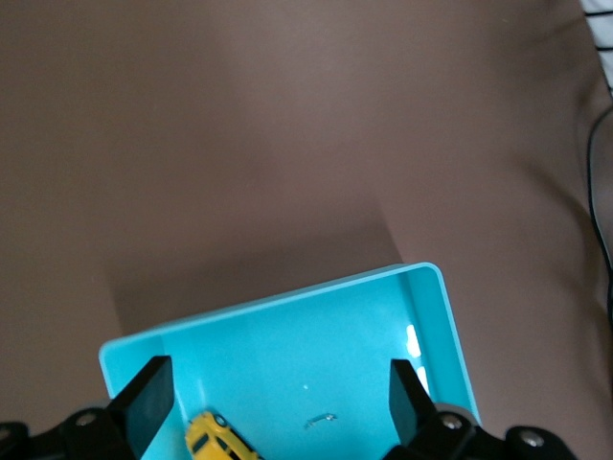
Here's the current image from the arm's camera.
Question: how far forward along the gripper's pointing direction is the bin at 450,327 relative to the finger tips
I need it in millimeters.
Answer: 171 mm more.

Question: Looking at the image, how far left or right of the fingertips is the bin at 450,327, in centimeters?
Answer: It's 14.3 cm right.

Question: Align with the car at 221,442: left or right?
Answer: For the car at 221,442, it's left.

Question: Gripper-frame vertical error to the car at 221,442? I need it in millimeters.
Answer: Shift 202 mm down.

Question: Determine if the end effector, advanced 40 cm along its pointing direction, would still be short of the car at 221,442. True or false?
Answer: False

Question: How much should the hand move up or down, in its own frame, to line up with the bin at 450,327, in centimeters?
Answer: Go 4.9 cm down.

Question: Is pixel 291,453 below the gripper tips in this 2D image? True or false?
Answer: True.

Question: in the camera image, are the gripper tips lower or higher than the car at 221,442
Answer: The gripper tips are higher in the camera image.

